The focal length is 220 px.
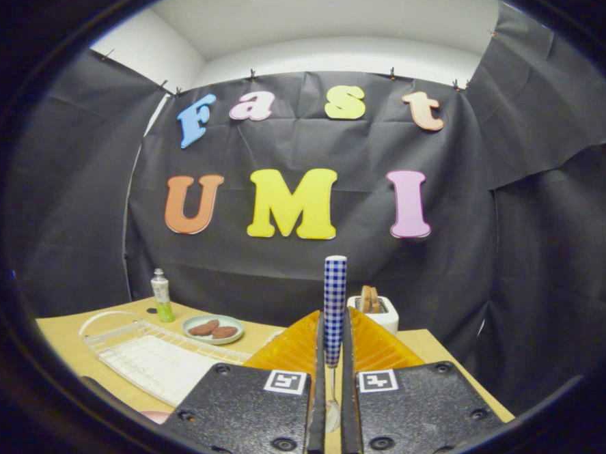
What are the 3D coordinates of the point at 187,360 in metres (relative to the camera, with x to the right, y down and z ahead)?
(-0.302, 0.367, 0.379)

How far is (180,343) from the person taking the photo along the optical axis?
466 millimetres

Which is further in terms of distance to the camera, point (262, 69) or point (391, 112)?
point (262, 69)

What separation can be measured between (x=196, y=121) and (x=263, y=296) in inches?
40.83

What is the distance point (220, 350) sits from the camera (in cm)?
46.4

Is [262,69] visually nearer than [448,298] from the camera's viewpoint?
No

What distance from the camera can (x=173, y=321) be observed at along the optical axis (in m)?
0.61

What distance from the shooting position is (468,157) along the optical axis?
742 millimetres

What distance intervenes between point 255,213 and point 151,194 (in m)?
0.62

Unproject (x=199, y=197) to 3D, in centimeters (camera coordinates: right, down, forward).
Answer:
(-46.4, -14.6, 89.1)

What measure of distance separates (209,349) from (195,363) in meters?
0.09

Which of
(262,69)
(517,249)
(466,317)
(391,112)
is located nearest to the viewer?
(517,249)

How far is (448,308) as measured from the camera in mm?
704

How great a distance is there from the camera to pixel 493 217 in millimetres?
685

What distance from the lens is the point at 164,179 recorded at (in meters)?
0.92

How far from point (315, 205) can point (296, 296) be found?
0.40 meters

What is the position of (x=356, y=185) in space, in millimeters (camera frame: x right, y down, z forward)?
(203, -184, 811)

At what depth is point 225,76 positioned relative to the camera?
3.213 ft

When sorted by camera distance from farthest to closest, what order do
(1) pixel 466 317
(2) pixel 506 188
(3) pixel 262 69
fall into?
(3) pixel 262 69
(1) pixel 466 317
(2) pixel 506 188

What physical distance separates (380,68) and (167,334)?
5.317 feet

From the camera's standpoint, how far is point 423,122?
0.79m

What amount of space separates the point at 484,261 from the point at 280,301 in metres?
0.87

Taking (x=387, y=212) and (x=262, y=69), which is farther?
(x=262, y=69)
